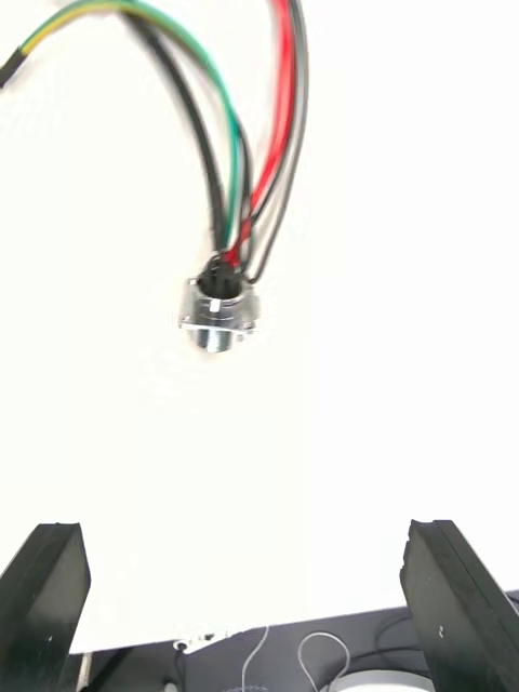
[request] Which is nearer to us in this shot, the point at 327,323 or the point at 141,615?
[reply] The point at 327,323 is in front.
[request] From this vantage point, how far off is the point at 242,304? Answer in meters. Roughly is fine.
[reply] 0.18 m or so.
[request] Tell me if the point at 51,159 is nearer to the camera than 0.1 m. Reply YES or NO.
[reply] NO
[request] Give the 3D distance separating the point at 338,214 and the point at 141,615. Answer in meters. Roughly is fine.
[reply] It's about 0.30 m.
